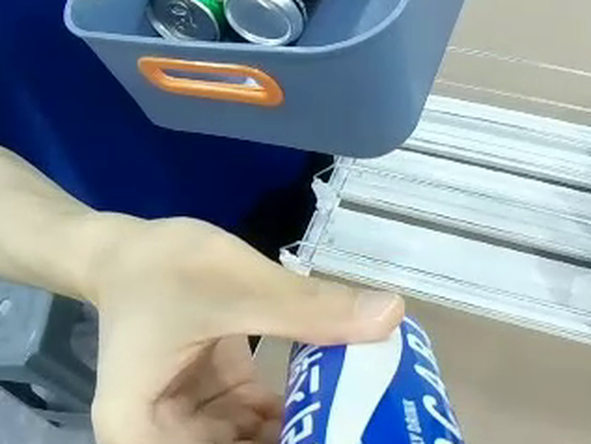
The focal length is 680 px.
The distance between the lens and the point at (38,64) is 0.47 meters.
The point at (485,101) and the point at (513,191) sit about 0.11 meters from each other.
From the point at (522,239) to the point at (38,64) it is 0.43 meters.
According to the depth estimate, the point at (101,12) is 0.36 meters from the camera.
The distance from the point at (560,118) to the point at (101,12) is 0.46 meters.
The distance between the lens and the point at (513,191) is 0.60 meters.
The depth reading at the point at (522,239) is 0.57 meters.
